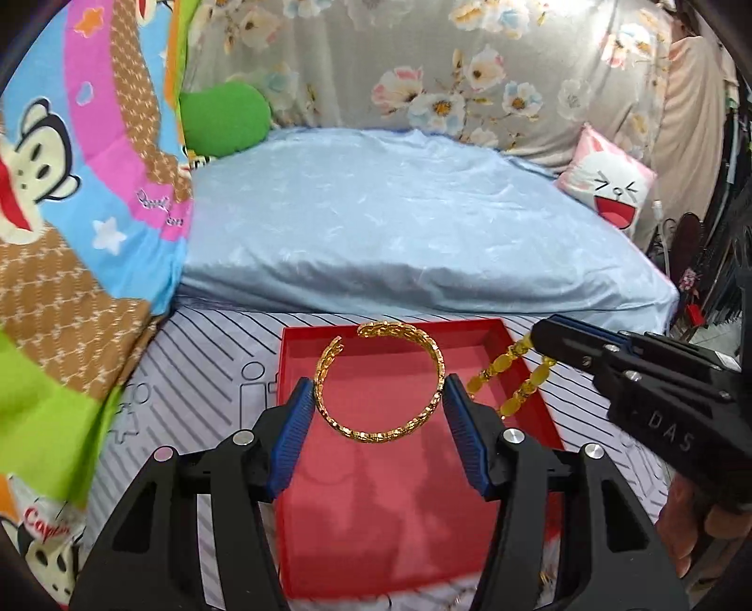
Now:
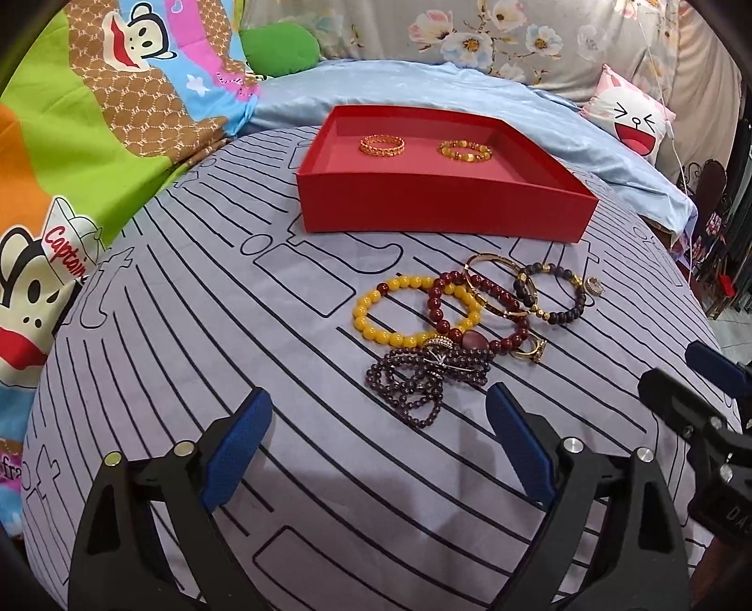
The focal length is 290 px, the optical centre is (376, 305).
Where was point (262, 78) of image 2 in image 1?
[204, 161]
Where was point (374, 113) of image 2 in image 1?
[335, 336]
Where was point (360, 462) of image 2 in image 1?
out of view
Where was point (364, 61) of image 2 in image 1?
[320, 131]
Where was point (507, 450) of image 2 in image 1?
on the gripper
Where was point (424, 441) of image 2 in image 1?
out of view
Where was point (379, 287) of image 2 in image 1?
out of view
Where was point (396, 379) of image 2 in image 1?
out of view
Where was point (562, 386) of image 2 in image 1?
out of view
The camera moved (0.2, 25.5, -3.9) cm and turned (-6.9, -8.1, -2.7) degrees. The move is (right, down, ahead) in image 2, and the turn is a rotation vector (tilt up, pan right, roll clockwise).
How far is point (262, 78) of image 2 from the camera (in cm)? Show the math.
In image 1: (204, 161)
Lens distortion: too large to triangulate
Estimated depth ≈ 70.5 cm
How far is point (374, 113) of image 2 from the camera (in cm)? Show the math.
In image 1: (335, 336)
Lens distortion: too large to triangulate
Estimated depth ≈ 33.1 cm
